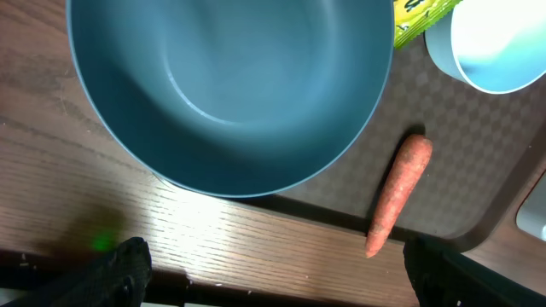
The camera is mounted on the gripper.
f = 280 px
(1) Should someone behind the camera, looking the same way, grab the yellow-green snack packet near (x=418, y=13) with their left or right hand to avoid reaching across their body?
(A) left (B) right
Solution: (B)
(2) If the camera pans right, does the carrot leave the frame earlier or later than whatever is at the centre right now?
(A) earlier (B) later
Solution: (B)
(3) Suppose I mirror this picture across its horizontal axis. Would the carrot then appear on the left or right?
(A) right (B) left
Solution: (A)
